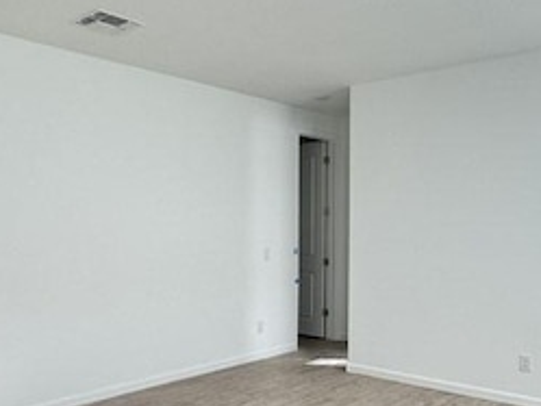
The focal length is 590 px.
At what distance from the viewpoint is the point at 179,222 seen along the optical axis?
213 inches

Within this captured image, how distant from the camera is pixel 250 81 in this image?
5.58 metres

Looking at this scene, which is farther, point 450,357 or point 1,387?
point 450,357

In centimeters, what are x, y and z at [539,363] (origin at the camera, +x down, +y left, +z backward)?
(124, -206, -440)

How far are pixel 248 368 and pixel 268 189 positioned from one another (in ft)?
6.15

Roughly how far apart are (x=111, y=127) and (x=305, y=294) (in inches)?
145

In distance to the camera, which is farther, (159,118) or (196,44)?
(159,118)

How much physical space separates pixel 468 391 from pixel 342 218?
2.96 metres

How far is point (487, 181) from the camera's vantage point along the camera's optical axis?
477 centimetres

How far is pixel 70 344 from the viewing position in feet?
14.9

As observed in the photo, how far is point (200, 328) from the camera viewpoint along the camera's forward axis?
5580 millimetres

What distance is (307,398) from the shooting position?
474 cm

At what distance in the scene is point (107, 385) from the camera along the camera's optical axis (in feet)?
15.7

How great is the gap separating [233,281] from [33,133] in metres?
2.41

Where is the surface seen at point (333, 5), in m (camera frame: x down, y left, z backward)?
(-1.17, -0.38, -3.64)

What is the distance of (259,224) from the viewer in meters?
6.23

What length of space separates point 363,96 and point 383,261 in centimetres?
155

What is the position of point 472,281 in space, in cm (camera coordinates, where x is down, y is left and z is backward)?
(66, -167, -481)

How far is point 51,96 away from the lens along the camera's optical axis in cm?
452

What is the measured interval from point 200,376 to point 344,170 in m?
3.16

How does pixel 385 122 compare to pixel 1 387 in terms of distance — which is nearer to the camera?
pixel 1 387
